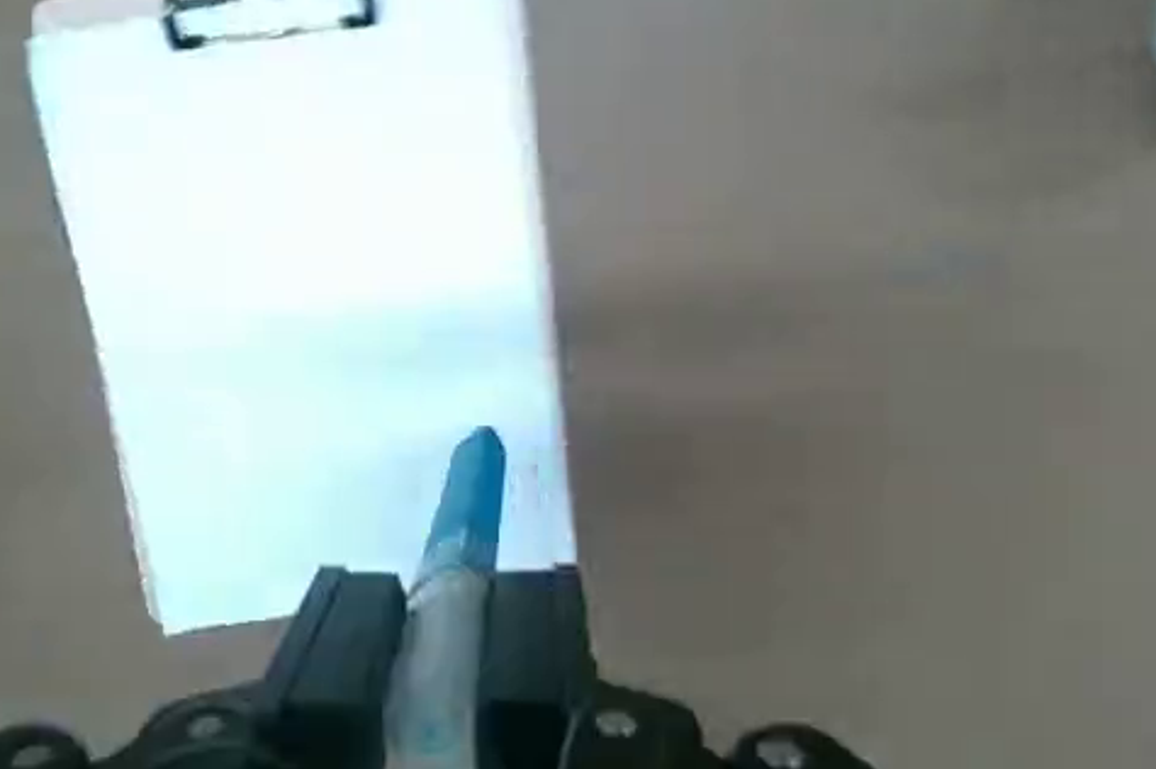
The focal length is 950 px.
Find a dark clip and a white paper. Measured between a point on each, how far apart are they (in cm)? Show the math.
Dark clip: at (268, 3), depth ~ 41.4 cm
White paper: at (305, 259), depth ~ 44.0 cm
Gap in the image plane ~ 11.2 cm
Depth gap = 44.0 - 41.4 = 2.6 cm
Total distance = sqrt(gap in the image plane**2 + depth gap**2) = sqrt(11.2**2 + 2.6**2) = 11.5 cm
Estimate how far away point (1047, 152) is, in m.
0.42
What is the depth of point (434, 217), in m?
0.43
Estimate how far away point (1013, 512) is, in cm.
45.9
